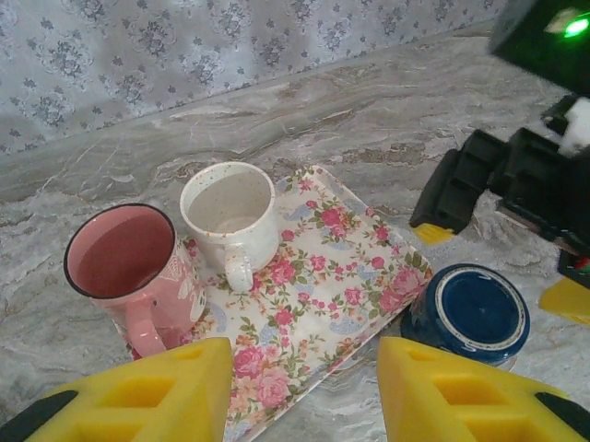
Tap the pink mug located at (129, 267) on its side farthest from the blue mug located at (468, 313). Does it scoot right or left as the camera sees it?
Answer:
right
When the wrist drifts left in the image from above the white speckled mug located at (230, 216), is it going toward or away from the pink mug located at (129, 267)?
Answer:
toward
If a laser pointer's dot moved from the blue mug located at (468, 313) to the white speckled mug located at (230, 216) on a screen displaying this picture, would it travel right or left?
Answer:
left
